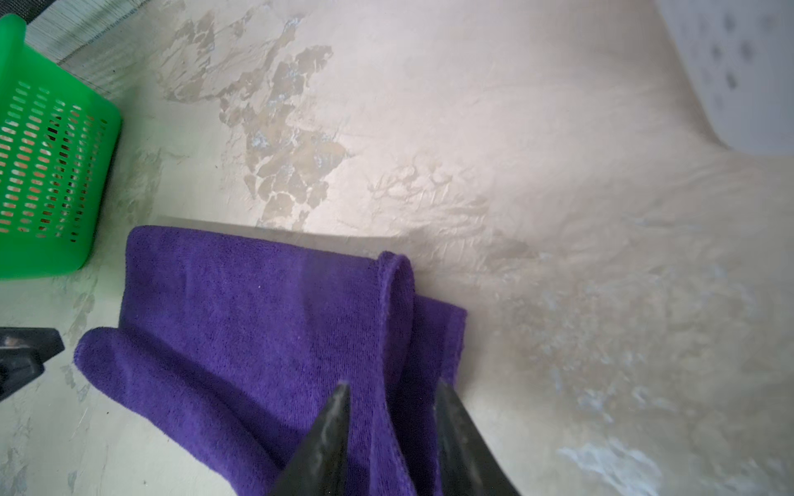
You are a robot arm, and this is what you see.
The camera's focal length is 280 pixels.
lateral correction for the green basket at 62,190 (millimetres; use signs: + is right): -337
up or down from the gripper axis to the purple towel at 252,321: down
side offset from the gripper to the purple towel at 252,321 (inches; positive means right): -3.5
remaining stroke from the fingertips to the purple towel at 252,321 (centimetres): 8.2
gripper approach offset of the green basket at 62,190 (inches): 8.7
